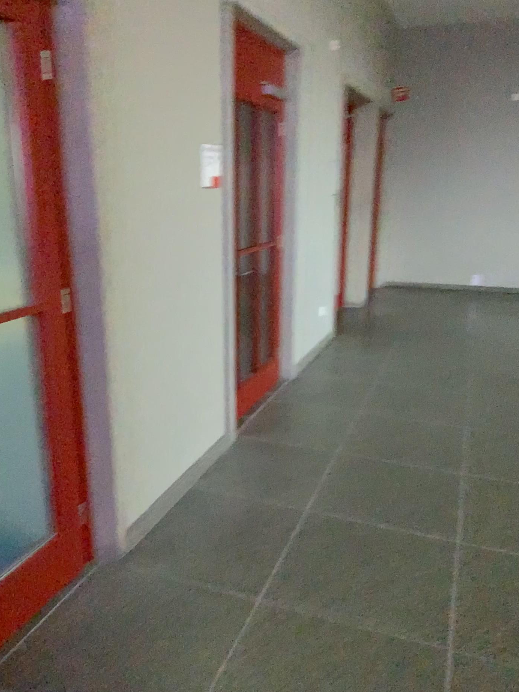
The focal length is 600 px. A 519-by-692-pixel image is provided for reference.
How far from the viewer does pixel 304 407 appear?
424 cm

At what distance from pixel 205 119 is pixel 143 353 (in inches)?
50.4

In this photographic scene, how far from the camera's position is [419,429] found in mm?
3827

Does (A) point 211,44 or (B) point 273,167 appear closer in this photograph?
(A) point 211,44

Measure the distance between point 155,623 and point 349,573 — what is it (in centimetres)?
80

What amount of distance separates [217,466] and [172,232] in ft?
4.38

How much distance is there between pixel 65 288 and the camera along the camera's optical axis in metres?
2.15

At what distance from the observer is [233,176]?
355cm

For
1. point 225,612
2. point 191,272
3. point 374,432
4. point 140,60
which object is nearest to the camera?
point 225,612

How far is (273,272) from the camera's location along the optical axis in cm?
448

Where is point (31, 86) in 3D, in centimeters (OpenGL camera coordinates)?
(-73, 83, -189)

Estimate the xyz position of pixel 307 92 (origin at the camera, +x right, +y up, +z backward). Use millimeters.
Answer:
(376, 2001, -4690)

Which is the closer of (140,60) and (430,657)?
(430,657)

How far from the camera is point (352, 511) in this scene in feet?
9.46

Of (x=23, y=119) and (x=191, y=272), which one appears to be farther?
(x=191, y=272)

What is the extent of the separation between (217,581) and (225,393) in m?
1.43

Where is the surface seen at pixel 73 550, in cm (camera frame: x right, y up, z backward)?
(-74, -81, -237)

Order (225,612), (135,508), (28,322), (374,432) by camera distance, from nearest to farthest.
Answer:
(28,322) → (225,612) → (135,508) → (374,432)

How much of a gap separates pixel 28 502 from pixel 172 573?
0.65 m

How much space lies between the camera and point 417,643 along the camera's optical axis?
2061 mm

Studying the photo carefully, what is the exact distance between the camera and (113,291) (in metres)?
2.37

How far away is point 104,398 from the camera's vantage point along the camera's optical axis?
235 cm

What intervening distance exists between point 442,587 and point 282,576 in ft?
2.06
